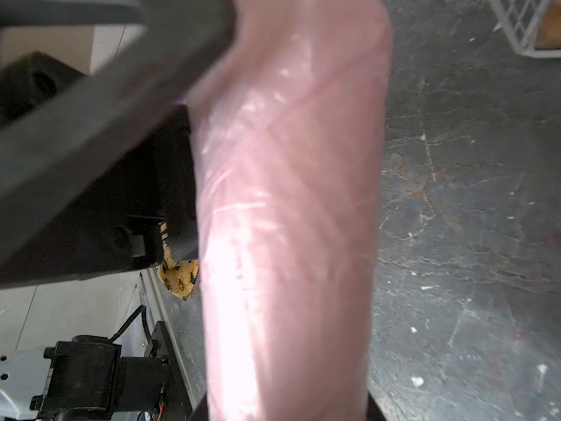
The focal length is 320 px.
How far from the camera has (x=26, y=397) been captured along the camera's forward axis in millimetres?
333

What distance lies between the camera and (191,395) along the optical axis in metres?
0.395

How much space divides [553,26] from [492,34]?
1.76 inches

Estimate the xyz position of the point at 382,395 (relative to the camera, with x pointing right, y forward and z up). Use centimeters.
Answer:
(6.6, 20.3, -11.3)

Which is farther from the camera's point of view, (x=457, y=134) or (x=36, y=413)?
(x=36, y=413)

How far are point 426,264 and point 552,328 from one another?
7.0 cm

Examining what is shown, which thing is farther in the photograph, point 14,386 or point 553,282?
point 14,386

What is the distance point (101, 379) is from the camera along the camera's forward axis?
0.377 m

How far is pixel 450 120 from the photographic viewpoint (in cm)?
21.7

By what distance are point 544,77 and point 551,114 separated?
0.075 ft

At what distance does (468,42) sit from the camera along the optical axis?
22.2 centimetres

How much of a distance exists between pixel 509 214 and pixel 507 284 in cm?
3.6

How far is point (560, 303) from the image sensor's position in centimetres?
14.6

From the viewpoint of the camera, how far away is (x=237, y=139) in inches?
2.19

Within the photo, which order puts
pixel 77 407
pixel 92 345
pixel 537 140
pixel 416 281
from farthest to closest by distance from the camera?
pixel 92 345
pixel 77 407
pixel 416 281
pixel 537 140

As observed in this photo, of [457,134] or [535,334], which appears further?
[457,134]

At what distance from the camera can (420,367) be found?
0.189m

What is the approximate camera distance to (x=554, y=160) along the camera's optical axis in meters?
0.163

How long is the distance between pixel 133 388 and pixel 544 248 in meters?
0.456

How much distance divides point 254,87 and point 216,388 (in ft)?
0.185

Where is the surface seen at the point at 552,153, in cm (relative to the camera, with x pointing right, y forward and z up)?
(14.4, 16.4, 2.8)

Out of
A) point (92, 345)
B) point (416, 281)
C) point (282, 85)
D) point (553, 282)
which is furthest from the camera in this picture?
point (92, 345)

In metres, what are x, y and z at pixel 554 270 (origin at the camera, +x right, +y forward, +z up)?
(0.134, 0.151, -0.027)
